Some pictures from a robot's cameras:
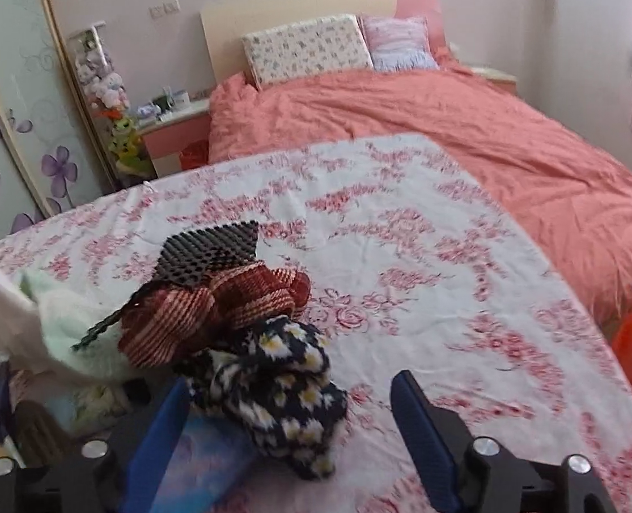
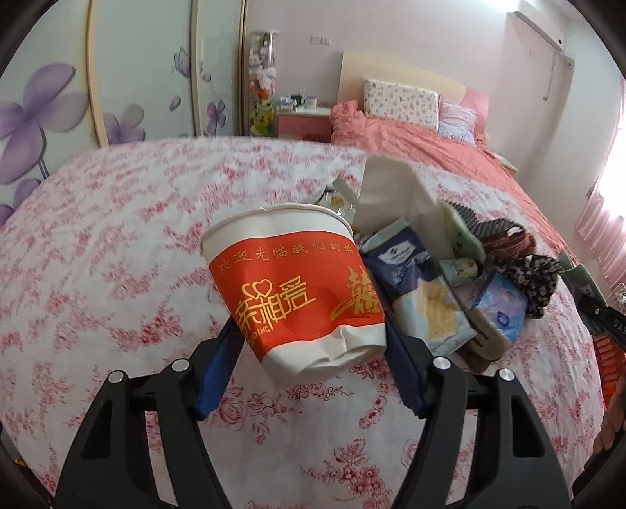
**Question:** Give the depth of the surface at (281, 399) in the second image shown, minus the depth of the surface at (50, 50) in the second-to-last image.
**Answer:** -1.2 m

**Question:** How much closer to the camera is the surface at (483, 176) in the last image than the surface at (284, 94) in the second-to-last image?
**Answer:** 0.4 m

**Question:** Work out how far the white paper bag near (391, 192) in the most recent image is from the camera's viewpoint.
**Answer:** 0.2 m

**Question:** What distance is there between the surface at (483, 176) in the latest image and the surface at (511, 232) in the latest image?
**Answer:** 1.4 m

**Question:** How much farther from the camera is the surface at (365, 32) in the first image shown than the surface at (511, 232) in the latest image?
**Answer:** 1.6 m

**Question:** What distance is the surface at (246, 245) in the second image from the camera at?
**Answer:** 0.1 m

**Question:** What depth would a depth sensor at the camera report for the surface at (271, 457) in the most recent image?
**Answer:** 0.1 m

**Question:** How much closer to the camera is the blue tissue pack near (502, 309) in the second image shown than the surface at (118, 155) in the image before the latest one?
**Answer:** 1.7 m

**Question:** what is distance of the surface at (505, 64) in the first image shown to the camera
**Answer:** 2.2 m

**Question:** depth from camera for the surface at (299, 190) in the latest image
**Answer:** 0.3 m

